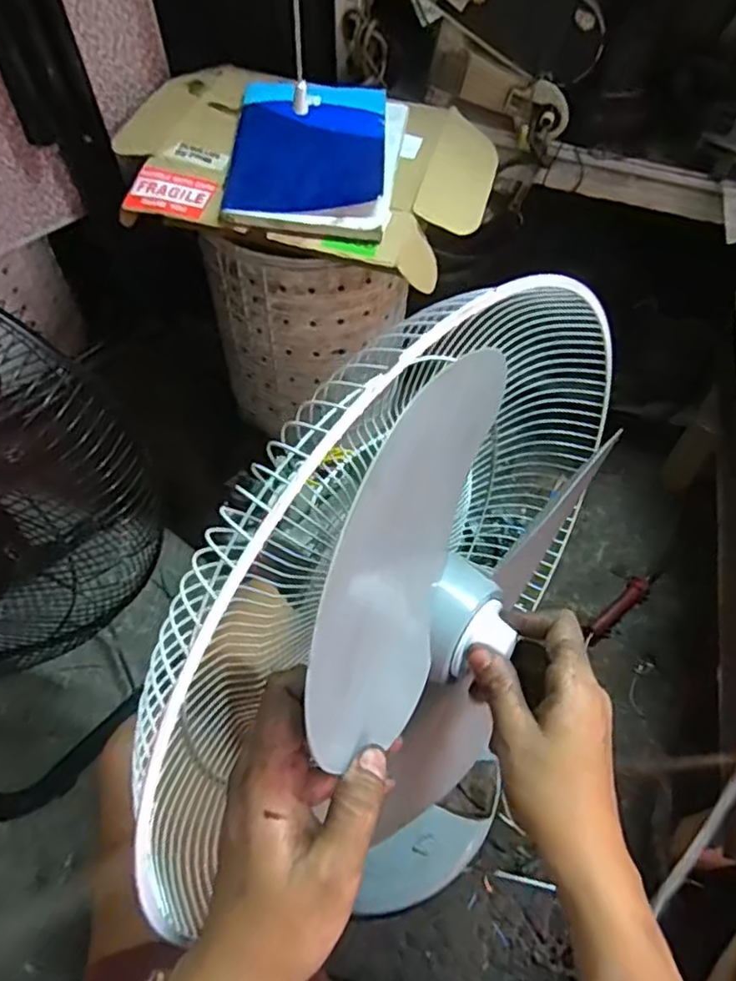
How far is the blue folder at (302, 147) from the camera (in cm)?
64.6
